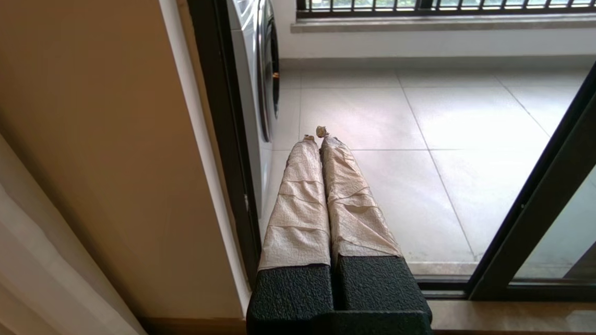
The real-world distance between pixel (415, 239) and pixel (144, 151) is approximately 41.4 inches.
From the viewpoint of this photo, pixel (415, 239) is 50.4 inches away.
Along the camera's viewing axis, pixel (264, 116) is 44.2 inches out.
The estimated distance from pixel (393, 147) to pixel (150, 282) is 49.8 inches.
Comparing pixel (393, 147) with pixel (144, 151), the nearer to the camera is pixel (144, 151).
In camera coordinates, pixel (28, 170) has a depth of 23.5 inches.
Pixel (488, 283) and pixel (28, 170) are 47.3 inches apart.
